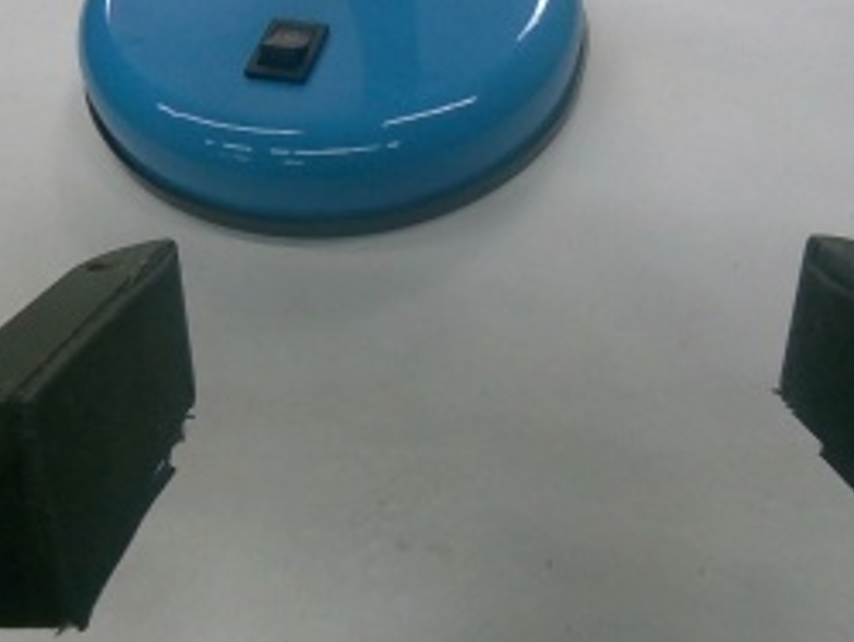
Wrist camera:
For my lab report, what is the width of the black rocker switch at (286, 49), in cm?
Just about 1.4 cm.
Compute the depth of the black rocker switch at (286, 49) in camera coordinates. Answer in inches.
7.0 in from the camera.
